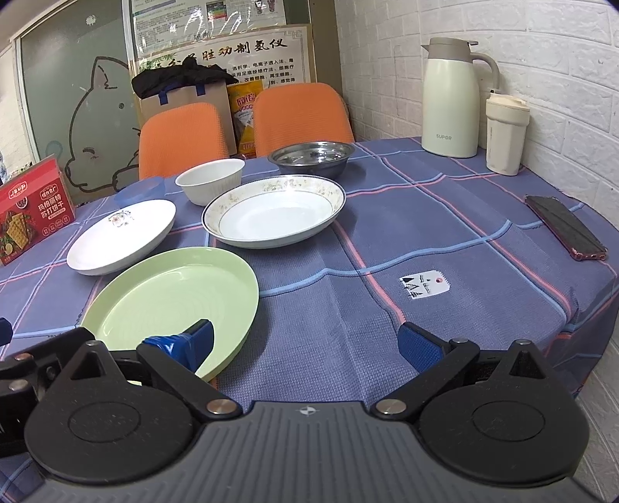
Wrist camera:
I want the depth gap: how far behind the spot at pixel x=460, y=191 is the spot at pixel x=207, y=152? (in cm)
Just about 56.8cm.
Given the spot at pixel x=538, y=249 and the spot at pixel x=363, y=99, return the one farther from the camera.
The spot at pixel x=363, y=99.
Length of the straight line joining the spot at pixel x=203, y=59 and the spot at pixel x=207, y=152? (in cm)
About 68.2cm.
The spot at pixel x=69, y=297 — depth? (in cm)
It's roughly 27.3cm from the lens.
Can you tell how far the spot at pixel x=278, y=111 is from the camera? (in cm)
Its depth is about 98.6cm.
For this image, determine the depth of the spot at pixel x=203, y=59. (in cm)
I'd say 115.4cm.
